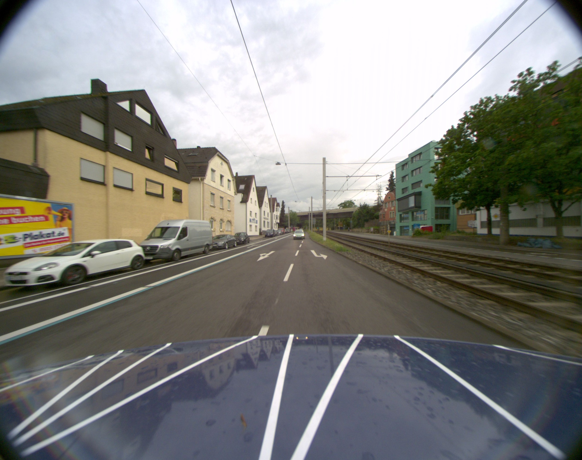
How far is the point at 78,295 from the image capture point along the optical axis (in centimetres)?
600

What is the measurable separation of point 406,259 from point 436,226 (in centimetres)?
4070

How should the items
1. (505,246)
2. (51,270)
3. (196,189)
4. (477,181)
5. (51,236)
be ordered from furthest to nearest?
(196,189) → (477,181) → (505,246) → (51,236) → (51,270)

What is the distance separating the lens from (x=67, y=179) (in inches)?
446

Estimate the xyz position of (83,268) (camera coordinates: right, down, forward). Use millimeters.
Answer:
(-7258, 1242, 7113)

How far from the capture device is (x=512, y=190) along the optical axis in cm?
2039

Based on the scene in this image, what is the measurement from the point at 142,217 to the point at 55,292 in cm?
1093

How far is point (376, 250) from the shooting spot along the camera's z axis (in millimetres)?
15463

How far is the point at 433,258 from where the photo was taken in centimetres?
1092

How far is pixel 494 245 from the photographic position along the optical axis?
1919 centimetres

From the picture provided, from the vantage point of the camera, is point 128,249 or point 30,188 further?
point 30,188

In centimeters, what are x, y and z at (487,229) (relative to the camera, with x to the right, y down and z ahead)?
(2614, -31, 2742)

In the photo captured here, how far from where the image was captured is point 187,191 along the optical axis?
21795 millimetres

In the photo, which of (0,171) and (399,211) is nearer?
(0,171)

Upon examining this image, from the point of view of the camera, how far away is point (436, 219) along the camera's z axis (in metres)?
39.2

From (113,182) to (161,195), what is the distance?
14.0ft

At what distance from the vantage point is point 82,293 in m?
6.15

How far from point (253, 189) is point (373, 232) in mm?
35835

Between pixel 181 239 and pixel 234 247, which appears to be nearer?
pixel 181 239

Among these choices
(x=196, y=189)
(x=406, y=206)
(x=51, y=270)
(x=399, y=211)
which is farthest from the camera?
(x=399, y=211)

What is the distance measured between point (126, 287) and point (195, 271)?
270cm

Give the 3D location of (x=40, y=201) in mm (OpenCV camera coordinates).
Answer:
(-12541, -1533, 10199)

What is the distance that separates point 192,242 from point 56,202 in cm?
688
